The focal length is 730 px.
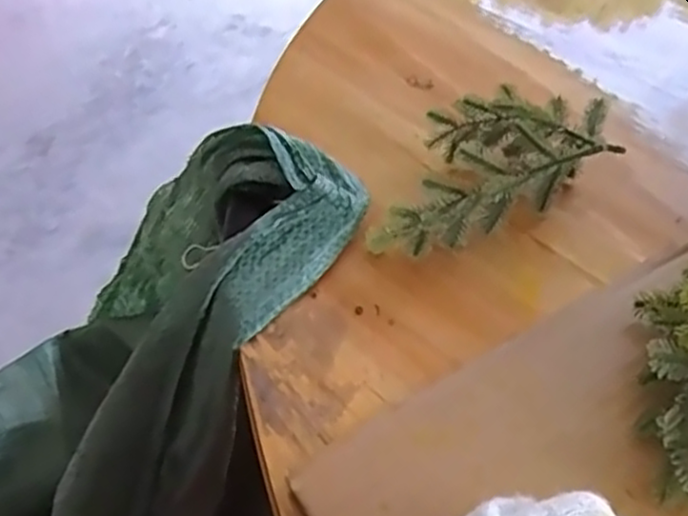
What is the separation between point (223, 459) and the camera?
40.3 centimetres

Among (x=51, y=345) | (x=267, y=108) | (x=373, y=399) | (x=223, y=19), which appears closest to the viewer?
(x=373, y=399)

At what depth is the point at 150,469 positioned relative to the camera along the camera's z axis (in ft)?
1.361

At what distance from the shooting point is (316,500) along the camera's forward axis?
0.954 ft

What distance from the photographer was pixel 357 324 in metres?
0.361

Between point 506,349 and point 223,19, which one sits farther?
point 223,19

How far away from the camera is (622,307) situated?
345 millimetres

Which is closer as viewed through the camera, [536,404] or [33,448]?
[536,404]

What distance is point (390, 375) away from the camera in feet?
1.118

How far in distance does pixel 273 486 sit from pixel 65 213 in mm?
1380

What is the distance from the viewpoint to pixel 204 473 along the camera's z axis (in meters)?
0.404

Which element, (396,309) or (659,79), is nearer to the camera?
(396,309)

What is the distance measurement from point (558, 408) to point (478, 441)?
1.50 inches

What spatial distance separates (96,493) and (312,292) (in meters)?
0.178

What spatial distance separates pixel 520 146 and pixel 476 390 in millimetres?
164

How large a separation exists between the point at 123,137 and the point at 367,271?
5.001 ft

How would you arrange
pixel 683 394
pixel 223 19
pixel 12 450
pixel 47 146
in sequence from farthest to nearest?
pixel 223 19 > pixel 47 146 > pixel 12 450 > pixel 683 394

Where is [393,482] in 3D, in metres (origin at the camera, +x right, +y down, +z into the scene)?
(0.020, 0.089, 0.293)

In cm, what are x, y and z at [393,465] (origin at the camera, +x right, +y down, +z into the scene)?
(2.0, 8.4, 29.8)

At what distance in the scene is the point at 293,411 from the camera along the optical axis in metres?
0.331

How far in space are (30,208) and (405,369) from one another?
1378 mm

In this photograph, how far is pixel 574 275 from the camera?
1.231ft

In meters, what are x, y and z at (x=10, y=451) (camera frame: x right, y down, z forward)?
(-0.322, 0.187, 0.708)
